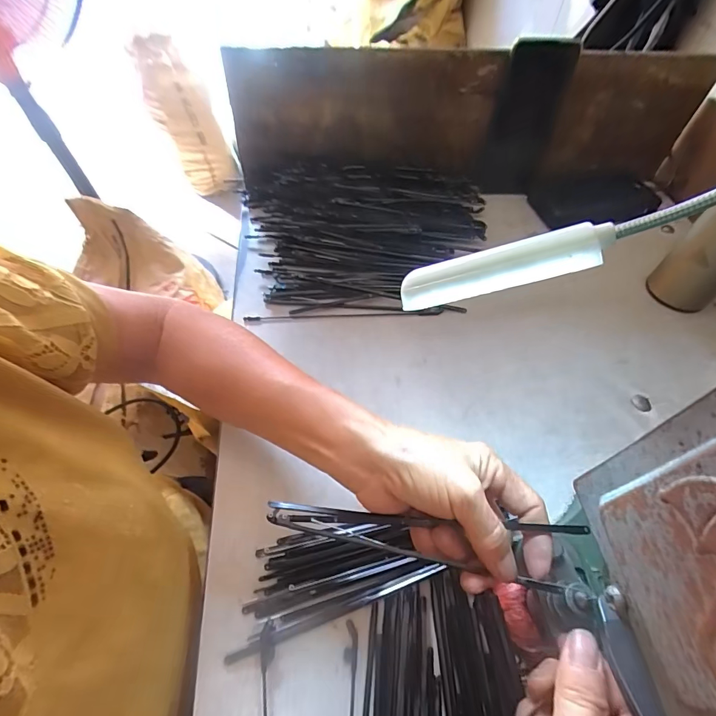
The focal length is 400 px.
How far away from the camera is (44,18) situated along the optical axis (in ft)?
2.555

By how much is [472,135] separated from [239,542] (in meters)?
0.577

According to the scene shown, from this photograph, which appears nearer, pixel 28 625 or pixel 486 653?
pixel 28 625

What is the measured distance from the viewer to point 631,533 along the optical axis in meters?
0.138

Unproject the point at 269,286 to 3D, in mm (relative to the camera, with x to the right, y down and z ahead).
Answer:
(-97, -79, 439)

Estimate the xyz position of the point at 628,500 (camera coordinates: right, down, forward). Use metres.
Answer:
(0.094, 0.049, 0.139)

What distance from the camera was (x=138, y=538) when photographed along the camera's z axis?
0.229 metres

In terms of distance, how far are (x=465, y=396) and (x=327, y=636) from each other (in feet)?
0.722

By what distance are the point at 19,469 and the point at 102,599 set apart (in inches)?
3.04

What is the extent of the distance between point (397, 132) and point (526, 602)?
22.25 inches

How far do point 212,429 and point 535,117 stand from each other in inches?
23.03

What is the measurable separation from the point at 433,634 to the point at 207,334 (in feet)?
0.834

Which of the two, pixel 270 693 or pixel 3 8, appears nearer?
pixel 270 693

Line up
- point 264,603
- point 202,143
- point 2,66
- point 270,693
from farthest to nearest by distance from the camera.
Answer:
point 202,143 → point 2,66 → point 264,603 → point 270,693

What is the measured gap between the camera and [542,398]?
0.376 meters

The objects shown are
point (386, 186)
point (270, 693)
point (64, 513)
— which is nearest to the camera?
point (64, 513)

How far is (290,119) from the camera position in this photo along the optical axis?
518 mm

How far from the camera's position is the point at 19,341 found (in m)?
0.205

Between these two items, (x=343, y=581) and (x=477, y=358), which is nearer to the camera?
(x=343, y=581)

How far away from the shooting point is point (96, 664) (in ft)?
0.621

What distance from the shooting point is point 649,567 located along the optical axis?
132 millimetres

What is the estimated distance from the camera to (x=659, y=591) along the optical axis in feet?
0.421

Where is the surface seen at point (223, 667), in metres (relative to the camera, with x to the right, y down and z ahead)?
(-0.085, 0.195, 0.253)
